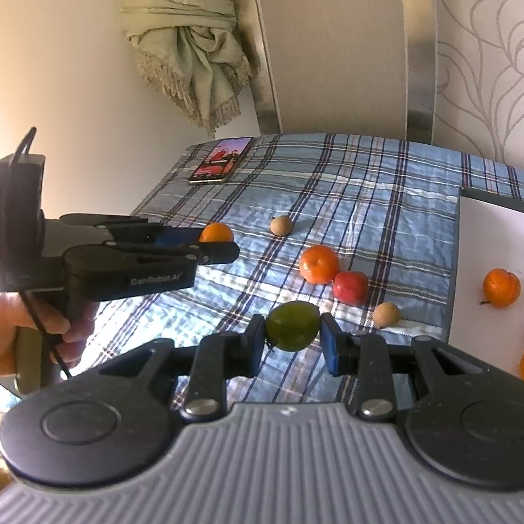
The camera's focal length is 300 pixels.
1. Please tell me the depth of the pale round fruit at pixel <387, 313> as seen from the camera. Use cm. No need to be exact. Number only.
24
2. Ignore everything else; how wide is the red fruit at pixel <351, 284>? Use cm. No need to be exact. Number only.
3
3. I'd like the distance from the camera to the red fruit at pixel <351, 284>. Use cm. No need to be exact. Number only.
26
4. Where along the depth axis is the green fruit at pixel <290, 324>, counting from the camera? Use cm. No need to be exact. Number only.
13
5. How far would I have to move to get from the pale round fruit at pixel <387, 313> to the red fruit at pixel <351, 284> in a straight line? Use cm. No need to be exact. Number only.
4
